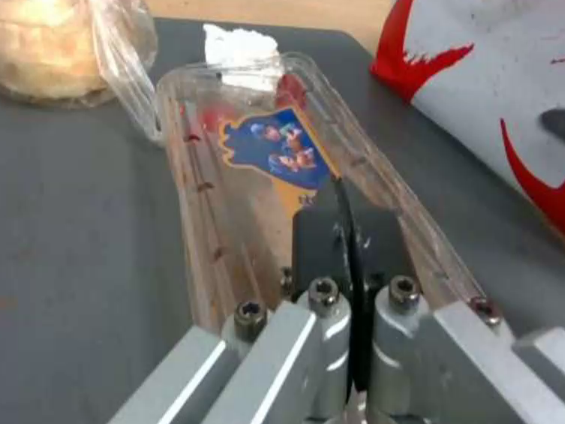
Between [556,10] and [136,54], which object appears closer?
[556,10]

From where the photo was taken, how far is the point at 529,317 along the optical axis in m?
0.20

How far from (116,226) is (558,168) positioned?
27.8 centimetres

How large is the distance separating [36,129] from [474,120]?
1.004 feet

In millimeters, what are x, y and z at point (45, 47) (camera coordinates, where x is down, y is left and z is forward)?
(-72, 138, 219)

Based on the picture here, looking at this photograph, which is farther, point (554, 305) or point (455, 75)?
point (455, 75)

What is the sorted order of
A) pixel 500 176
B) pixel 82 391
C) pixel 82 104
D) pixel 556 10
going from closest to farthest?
1. pixel 82 391
2. pixel 556 10
3. pixel 82 104
4. pixel 500 176

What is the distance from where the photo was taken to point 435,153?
0.30 m

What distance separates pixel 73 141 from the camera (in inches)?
8.81

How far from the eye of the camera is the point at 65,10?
0.22 m

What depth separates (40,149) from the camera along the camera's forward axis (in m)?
0.21

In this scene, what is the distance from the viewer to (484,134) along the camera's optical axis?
10.99 inches

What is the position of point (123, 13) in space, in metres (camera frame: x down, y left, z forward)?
(-0.098, 0.104, 0.243)

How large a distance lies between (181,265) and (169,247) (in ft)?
0.04

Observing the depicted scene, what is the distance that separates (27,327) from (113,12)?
6.20 inches

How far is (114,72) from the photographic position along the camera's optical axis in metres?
0.23

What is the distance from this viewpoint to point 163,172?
223 mm

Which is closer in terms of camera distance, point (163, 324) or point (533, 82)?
point (163, 324)

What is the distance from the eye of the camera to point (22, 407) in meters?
0.13

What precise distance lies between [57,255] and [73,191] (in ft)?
0.12

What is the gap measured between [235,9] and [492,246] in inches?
13.56

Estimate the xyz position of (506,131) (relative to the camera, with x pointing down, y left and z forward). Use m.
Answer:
(-0.045, -0.168, 0.260)

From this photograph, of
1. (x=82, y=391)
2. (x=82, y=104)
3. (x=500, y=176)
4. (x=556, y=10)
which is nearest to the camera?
(x=82, y=391)
